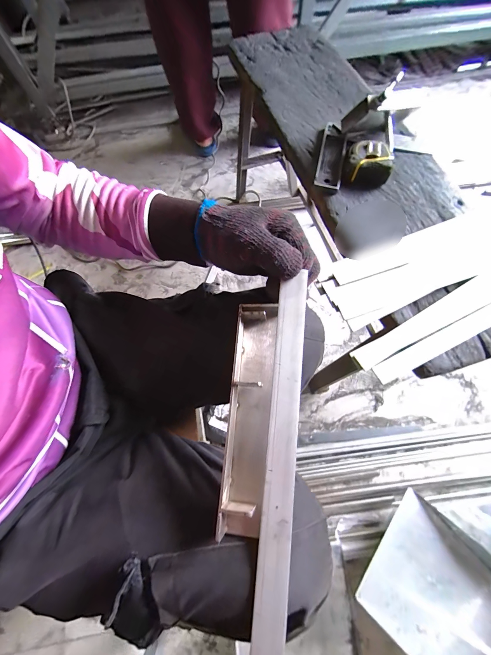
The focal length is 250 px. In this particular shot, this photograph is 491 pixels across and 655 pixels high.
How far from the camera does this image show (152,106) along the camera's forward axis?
120.4 centimetres

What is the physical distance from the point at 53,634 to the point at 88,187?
2.882 feet

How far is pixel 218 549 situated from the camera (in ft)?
0.678

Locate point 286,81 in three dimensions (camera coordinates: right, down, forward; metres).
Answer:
(0.096, -0.577, 0.589)

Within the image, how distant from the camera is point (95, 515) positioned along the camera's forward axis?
0.773ft

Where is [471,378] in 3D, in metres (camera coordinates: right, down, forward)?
(0.632, 0.142, 0.702)

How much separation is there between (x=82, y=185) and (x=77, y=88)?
126.6 cm

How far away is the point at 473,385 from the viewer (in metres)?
0.697

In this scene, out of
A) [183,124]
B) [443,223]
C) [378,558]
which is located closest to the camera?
[443,223]

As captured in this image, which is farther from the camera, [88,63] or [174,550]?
[88,63]

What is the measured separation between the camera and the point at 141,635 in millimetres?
221

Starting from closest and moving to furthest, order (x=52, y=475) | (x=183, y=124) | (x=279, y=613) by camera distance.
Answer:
(x=279, y=613)
(x=52, y=475)
(x=183, y=124)

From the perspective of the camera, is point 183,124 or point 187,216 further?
point 183,124

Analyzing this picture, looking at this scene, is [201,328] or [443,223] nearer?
[201,328]

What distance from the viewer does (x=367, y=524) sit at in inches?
23.25

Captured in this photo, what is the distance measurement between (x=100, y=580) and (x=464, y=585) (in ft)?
2.320

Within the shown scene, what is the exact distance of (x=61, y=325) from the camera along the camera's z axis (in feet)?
0.932

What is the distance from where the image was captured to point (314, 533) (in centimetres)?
21.8

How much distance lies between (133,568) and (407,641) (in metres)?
0.588

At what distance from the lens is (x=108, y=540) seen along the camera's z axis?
21.7cm

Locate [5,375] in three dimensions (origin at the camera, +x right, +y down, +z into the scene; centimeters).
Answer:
(-20.3, 4.1, 21.3)

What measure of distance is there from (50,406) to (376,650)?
0.780m

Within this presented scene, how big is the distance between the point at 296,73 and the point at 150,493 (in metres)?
0.872
